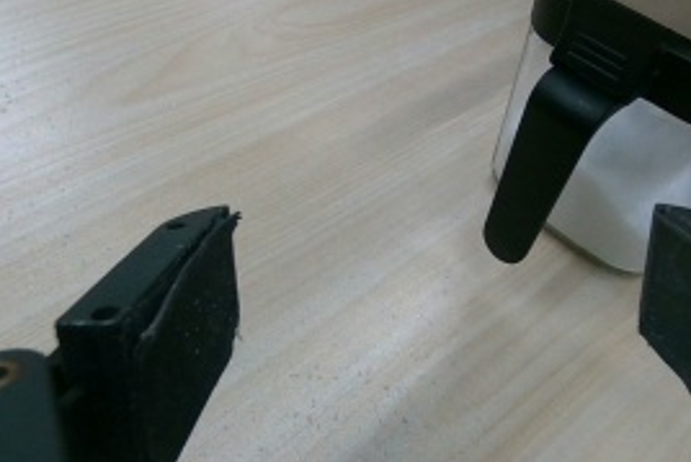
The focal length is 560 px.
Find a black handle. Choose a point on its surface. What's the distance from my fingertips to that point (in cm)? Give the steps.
Where the fingertips would meet: pixel (444, 233), depth: about 11.4 cm
Black handle: pixel (568, 109), depth: about 13.5 cm
Ahead = object depth - fingertip depth = 13.5 - 11.4 = 2.1 cm
Right of the fingertips: about 3.2 cm
Down from the fingertips: about -2.8 cm
Distance = sqrt(ahead^2 + right^2 + down^2) = sqrt(2.1^2 + 3.2^2 + (-2.8)^2) = 4.7 cm
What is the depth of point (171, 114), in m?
0.226
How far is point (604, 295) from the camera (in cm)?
18.6
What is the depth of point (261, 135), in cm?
22.3
